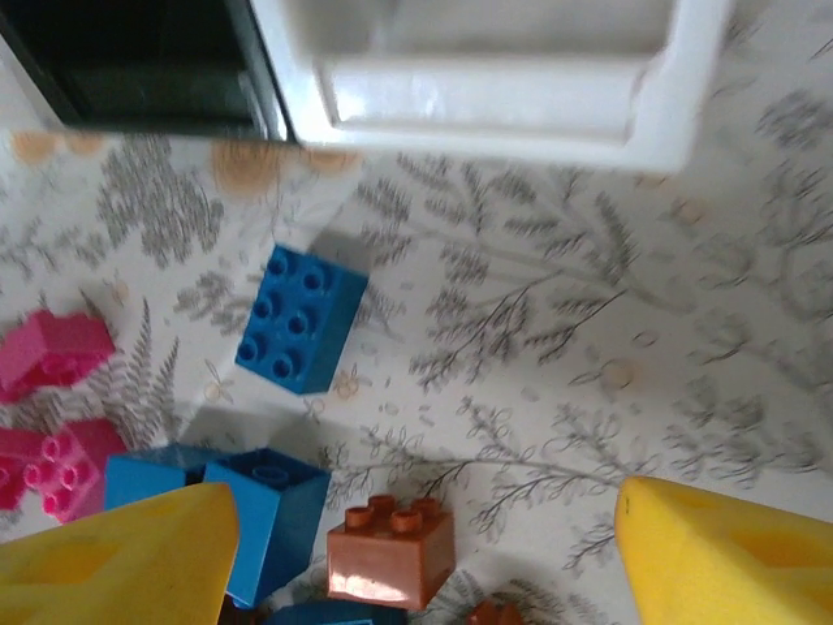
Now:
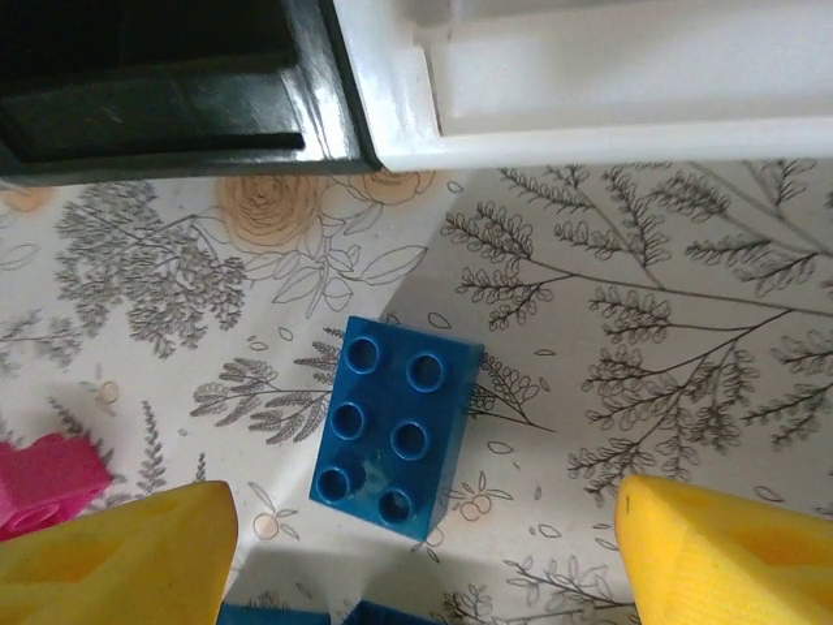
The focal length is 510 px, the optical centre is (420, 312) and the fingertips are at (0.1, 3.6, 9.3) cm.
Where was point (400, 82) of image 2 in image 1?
[306, 94]
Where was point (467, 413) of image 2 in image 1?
[351, 321]
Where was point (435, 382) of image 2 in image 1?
[317, 287]
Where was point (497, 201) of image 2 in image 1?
[392, 178]
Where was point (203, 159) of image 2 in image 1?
[195, 127]
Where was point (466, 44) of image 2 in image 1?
[345, 75]
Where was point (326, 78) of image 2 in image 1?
[264, 85]
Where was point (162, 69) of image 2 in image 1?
[173, 65]
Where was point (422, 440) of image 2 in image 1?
[303, 326]
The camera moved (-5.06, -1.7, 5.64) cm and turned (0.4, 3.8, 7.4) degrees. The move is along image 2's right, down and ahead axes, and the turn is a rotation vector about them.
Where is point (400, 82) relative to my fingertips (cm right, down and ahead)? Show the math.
Match in image 1: (306, 94)
Lens distortion: small
With the camera's turn undone = (306, 94) rotated by (-0.4, -3.8, -7.4) degrees = (243, 113)
Parallax in x = 243 - 400 = -157 px
Pixels from centre = 243 - 420 = -177 px
Depth = (focal length * move right - pixels from centre * move ahead) / parallax = (510 * (-5.06) - (-177) * 5.64) / (-157) = (-2580.6 - (-998.28)) / (-157) = -1582.32 / (-157) = 10.1 cm
Right of the camera = (x - centre x) * depth / focal length = (400 - 420) * 10.1 / 510 = -0.4 cm
Down from the camera = (y - centre y) * depth / focal length = (82 - 312) * 10.1 / 510 = -4.6 cm
Offset = (right, down, depth) - fingertips = (-0.4, -4.6, 10.1) - (0.1, 3.6, 9.3) = (-0.5, -8.2, 0.8) cm
Between the fingers? no
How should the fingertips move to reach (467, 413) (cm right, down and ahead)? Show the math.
Match in image 1: (351, 321)
Lens distortion: small
With the camera's turn undone = (351, 321) rotated by (-0.4, -3.8, -7.4) degrees = (318, 336)
Parallax in x = 318 - 467 = -149 px
Pixels from centre = 318 - 420 = -102 px
Depth = (focal length * move right - pixels from centre * move ahead) / parallax = (510 * (-5.06) - (-102) * 5.64) / (-149) = (-2580.6 - (-575.28)) / (-149) = -2005.32 / (-149) = 13.5 cm
Right of the camera = (x - centre x) * depth / focal length = (467 - 420) * 13.5 / 510 = 1.2 cm
Down from the camera = (y - centre y) * depth / focal length = (413 - 312) * 13.5 / 510 = 2.7 cm
Offset = (right, down, depth) - fingertips = (1.2, 2.7, 13.5) - (0.1, 3.6, 9.3) = (1.1, -0.9, 4.2) cm
Between the fingers? no
